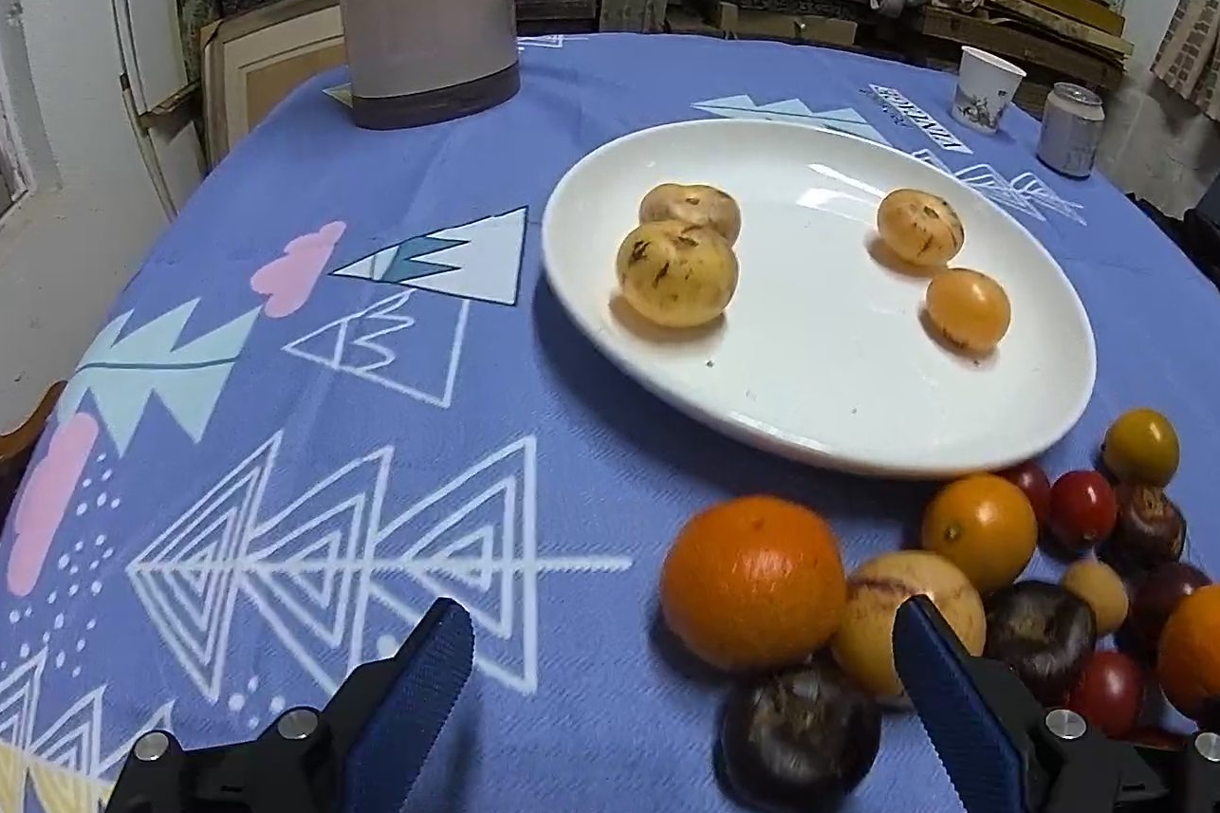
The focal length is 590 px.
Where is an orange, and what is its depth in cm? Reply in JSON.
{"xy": [753, 576], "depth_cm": 13.1}
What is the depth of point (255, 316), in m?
0.230
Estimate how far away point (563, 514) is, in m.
0.181
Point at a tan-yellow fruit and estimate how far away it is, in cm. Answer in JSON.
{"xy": [679, 271], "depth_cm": 19.8}
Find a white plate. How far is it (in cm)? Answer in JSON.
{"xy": [822, 361], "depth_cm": 22.7}
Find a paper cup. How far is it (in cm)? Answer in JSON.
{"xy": [985, 83], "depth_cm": 45.1}
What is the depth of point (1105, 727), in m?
0.127
